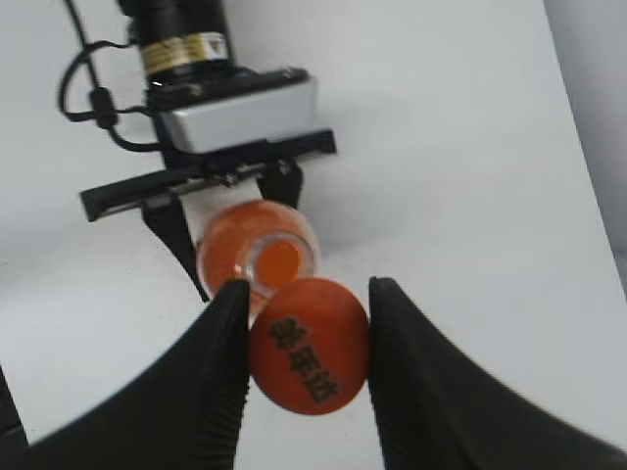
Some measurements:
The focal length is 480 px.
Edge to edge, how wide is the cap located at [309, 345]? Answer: ~27 millimeters.
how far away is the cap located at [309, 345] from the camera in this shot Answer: ~103 millimeters.
